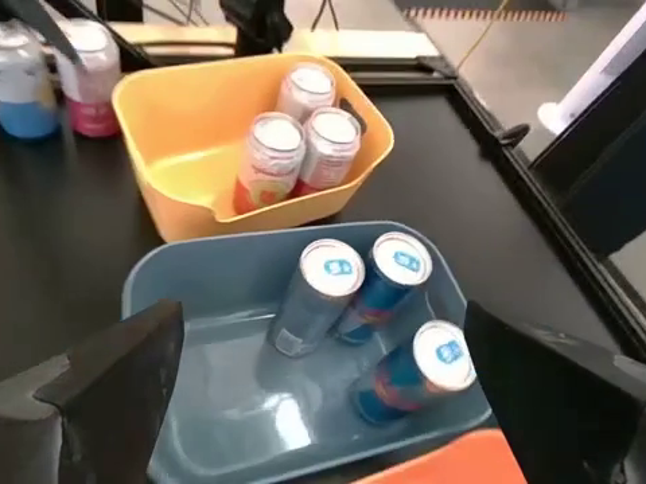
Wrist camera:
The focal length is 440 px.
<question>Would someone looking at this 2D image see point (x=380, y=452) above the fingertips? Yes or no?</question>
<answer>No</answer>
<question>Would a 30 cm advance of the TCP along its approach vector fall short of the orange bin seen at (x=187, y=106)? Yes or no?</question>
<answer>Yes</answer>
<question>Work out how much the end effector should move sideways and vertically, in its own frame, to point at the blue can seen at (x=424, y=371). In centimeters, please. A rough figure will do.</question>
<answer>Right by 9 cm, down by 14 cm</answer>
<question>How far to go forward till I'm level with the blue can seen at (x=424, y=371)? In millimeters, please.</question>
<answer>166 mm</answer>
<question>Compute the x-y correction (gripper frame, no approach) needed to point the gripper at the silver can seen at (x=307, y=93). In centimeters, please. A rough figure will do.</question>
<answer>Right by 2 cm, up by 4 cm</answer>
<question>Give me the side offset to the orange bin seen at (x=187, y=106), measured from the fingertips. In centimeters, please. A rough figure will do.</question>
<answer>Left by 12 cm</answer>
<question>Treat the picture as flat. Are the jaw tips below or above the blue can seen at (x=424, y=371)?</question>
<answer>Above</answer>
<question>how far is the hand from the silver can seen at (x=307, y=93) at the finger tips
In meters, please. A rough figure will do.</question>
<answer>0.42 m</answer>
